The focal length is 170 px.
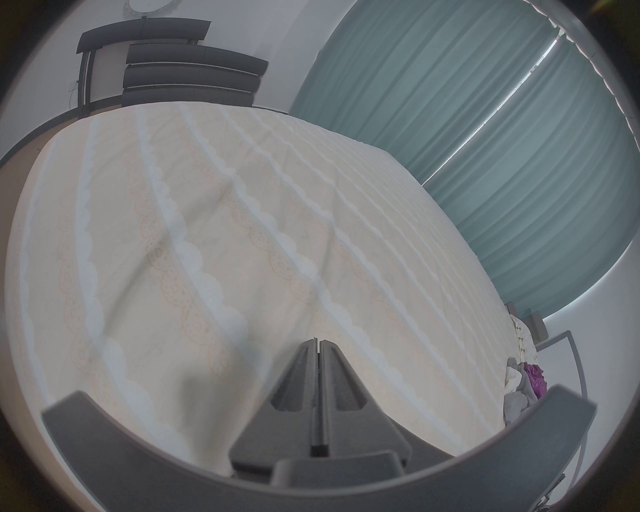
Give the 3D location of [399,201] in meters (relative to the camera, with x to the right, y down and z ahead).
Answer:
(0.226, -0.152, 0.448)

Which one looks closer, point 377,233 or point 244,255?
point 244,255

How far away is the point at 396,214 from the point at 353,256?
234 mm

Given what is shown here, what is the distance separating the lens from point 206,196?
14.2 centimetres

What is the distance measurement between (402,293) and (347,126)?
174.9 cm

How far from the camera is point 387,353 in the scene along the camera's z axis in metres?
0.152

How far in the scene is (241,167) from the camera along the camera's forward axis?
0.625 feet

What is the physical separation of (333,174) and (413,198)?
0.437 m

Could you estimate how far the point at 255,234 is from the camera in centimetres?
15.0

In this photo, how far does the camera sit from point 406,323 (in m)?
0.190

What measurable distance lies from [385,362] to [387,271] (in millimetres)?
118

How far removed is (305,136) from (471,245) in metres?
1.444

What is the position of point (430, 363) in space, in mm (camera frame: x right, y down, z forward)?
(141, 137, 175)

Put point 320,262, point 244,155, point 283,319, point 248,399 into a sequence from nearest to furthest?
point 248,399
point 283,319
point 320,262
point 244,155

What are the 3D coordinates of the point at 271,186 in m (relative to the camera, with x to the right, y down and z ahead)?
(-0.059, -0.085, 0.198)

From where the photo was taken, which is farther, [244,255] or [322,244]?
[322,244]

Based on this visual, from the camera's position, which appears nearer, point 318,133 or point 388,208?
point 388,208

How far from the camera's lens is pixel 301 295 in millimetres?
141

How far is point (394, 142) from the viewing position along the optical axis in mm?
1201

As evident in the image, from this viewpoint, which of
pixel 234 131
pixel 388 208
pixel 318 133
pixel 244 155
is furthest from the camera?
pixel 318 133

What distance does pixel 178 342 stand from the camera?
79 mm

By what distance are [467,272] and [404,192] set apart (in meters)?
0.367

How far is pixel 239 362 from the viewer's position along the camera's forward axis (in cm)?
9.2
